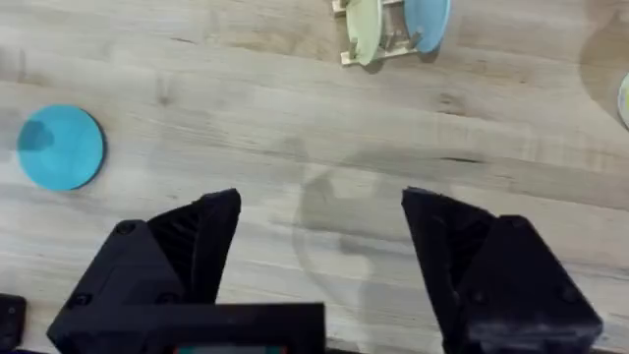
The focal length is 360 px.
What distance separates the spot at pixel 176,85 from the camera (mm)? Just the number.
=> 484
Depth estimate for the spot at pixel 589,180, please. Report lengths in mm. Just the number.
=> 475
400 mm: is the spot at pixel 521,170 farther than that from the camera? Yes or no?
=> Yes.
Calculate the distance from the spot at pixel 521,170 to the spot at pixel 432,174. Report lengths in mm. Just the number.
=> 117
Give the depth of the spot at pixel 130,137 relative to the camera. Report lengths in mm. Just the number.
=> 486
